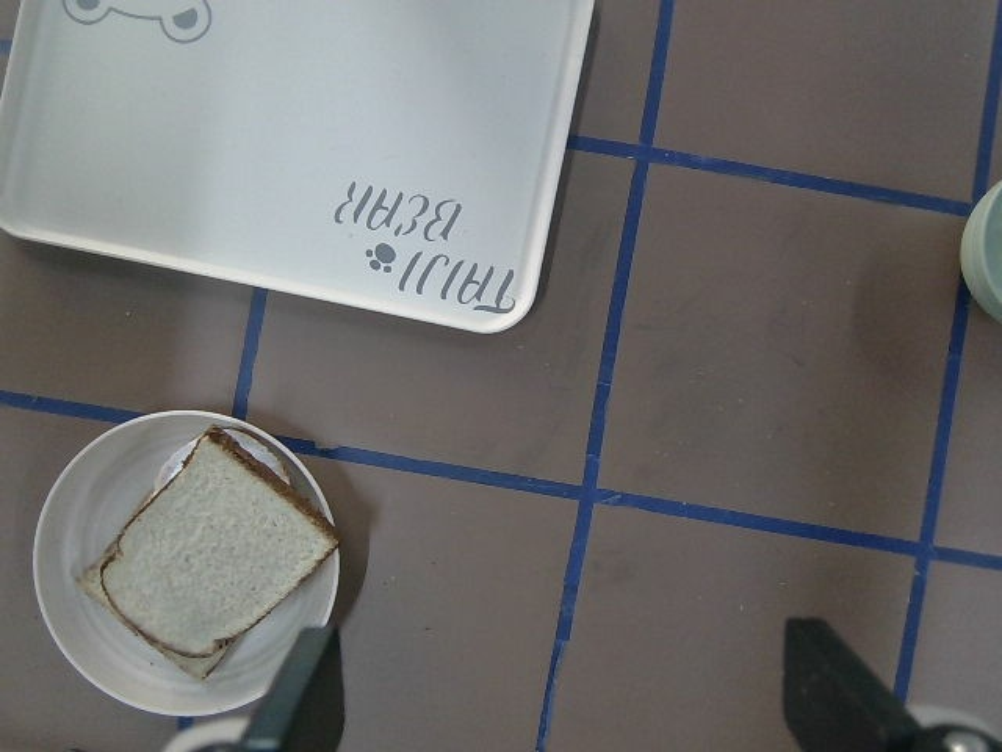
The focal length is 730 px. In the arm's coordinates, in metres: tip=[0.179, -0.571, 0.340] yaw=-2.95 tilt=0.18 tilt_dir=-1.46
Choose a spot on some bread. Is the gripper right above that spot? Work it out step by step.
Bread: pixel (224, 541)
Where the gripper would land: (517, 495)
Offset right in the picture ≈ -0.187 m
Offset up in the picture ≈ -0.022 m
Picture right, in the arm's axes = (cos(yaw), sin(yaw)) = (cos(-2.95), sin(-2.95)) = (-0.982, -0.190)
Picture up, in the arm's axes = (-sin(yaw), cos(yaw)) = (0.190, -0.982)
Move = offset right × picture right + offset up × picture up = -0.187 × (-0.982, -0.190) + (-0.022) × (0.190, -0.982) = (0.179, 0.057) m
New position = tip + move = (0.179, -0.571) + (0.179, 0.057) = (0.358, -0.514) m
Distance to move = √(0.179² + 0.057²) = 0.188 m
Lined up (within 0.02 m)? 0.188 ≥ 0.02, so no
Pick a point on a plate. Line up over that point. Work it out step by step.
Plate: pixel (105, 481)
Where the gripper would land: (517, 495)
Offset right in the picture ≈ -0.277 m
Offset up in the picture ≈ 0.015 m
Picture right, in the arm's axes = (cos(yaw), sin(yaw)) = (cos(-2.95), sin(-2.95)) = (-0.982, -0.190)
Picture up, in the arm's axes = (-sin(yaw), cos(yaw)) = (0.190, -0.982)
Move = offset right × picture right + offset up × picture up = -0.277 × (-0.982, -0.190) + 0.015 × (0.190, -0.982) = (0.275, 0.038) m
New position = tip + move = (0.179, -0.571) + (0.275, 0.038) = (0.454, -0.533) m
Distance to move = √(0.275² + 0.038²) = 0.278 m
Already lined up (within 0.02 m)? 0.278 ≥ 0.02, so no
